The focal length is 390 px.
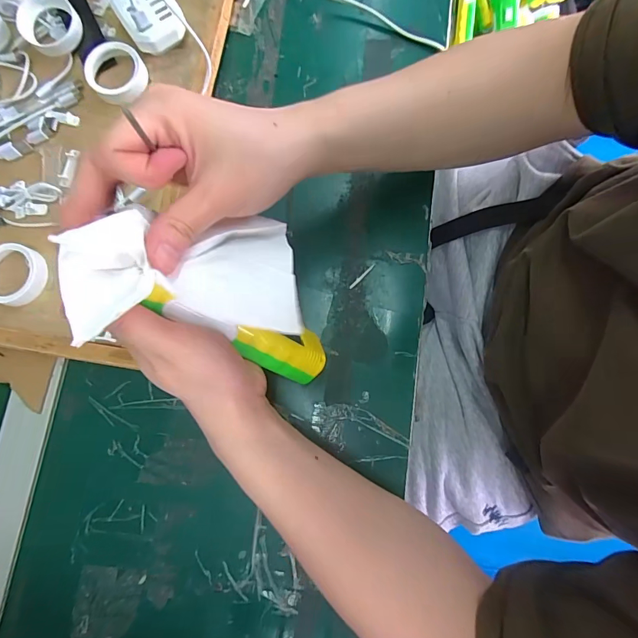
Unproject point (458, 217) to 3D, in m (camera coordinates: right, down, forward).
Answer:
(0.159, -0.115, 0.441)

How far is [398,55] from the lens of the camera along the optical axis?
37.9 cm

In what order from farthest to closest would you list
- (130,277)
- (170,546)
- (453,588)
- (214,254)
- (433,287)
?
(433,287)
(170,546)
(453,588)
(214,254)
(130,277)

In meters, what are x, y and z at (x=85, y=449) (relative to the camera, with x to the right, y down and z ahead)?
(-0.191, 0.107, 0.317)

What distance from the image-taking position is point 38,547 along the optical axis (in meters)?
0.30

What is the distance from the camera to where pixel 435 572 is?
0.817ft

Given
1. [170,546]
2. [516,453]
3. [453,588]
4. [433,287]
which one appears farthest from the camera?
[433,287]

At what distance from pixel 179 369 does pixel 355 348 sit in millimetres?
155

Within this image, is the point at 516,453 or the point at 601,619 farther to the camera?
the point at 516,453

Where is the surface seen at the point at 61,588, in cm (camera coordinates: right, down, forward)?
(-19.9, 20.8, 29.9)

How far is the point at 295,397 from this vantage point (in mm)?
320

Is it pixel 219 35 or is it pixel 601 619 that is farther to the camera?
pixel 219 35

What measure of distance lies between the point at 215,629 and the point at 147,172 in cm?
31.8

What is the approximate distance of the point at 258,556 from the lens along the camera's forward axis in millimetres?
296

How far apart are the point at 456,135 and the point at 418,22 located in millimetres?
193

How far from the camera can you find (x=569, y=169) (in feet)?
1.30

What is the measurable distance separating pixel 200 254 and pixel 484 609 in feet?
0.90

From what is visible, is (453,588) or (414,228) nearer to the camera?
(453,588)

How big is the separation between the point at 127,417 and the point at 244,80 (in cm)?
33.1

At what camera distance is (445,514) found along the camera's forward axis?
0.40 m

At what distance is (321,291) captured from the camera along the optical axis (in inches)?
13.27

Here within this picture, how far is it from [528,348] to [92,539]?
39.0 centimetres

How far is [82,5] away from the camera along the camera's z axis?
37.7cm
